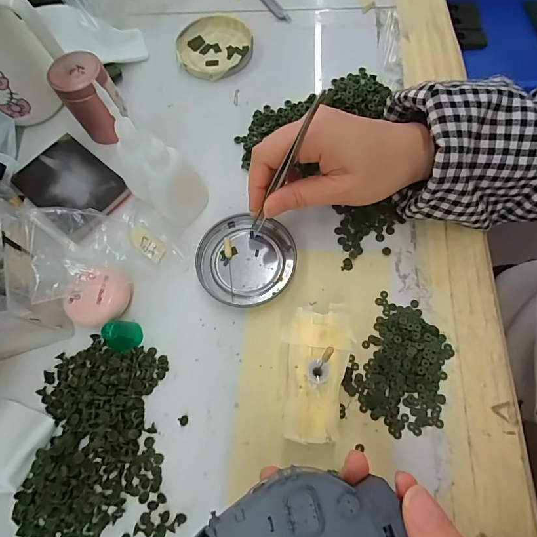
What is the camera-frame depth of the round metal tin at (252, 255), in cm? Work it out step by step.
Opposite edges: (195, 259), (297, 259)
True size across the line of sight ~ 8.3 cm
Size in pixels = 297 - 195 = 102 px
Focal length ~ 370 px
Depth = focal length * true size / size in pixels = 370 * 8.3 / 102 = 30.1 cm
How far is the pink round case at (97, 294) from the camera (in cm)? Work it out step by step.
Opposite edges: (63, 298), (132, 298)
True size across the line of sight ~ 5.3 cm
Size in pixels = 132 - 63 = 69 px
Depth = focal length * true size / size in pixels = 370 * 5.3 / 69 = 28.4 cm
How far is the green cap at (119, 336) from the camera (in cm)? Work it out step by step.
Opposite edges: (100, 335), (143, 335)
True size across the line of sight ~ 3.2 cm
Size in pixels = 143 - 100 = 43 px
Depth = focal length * true size / size in pixels = 370 * 3.2 / 43 = 27.5 cm
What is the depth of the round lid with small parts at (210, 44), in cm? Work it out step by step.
Opposite edges: (175, 46), (253, 46)
True size across the line of sight ~ 8.2 cm
Size in pixels = 253 - 175 = 78 px
Depth = focal length * true size / size in pixels = 370 * 8.2 / 78 = 38.9 cm
